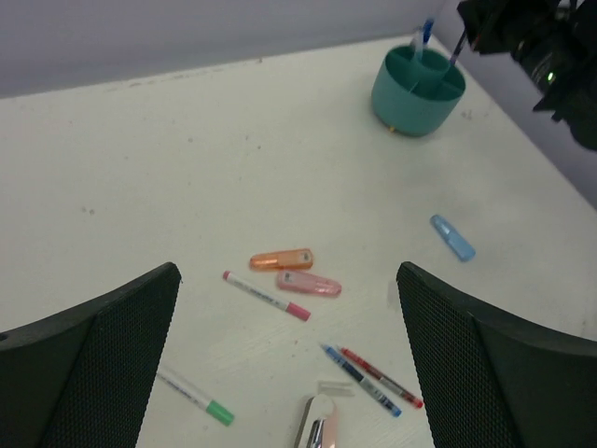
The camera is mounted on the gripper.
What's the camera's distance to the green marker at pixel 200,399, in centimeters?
Approx. 39.2cm
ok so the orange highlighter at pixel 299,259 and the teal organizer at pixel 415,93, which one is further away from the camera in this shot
The teal organizer
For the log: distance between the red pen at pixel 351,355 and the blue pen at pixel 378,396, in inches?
Approx. 2.2in
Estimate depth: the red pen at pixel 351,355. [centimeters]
Approx. 45.1cm
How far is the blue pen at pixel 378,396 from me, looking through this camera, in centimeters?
Approx. 43.1cm
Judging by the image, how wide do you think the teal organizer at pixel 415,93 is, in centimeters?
Approx. 14.0cm
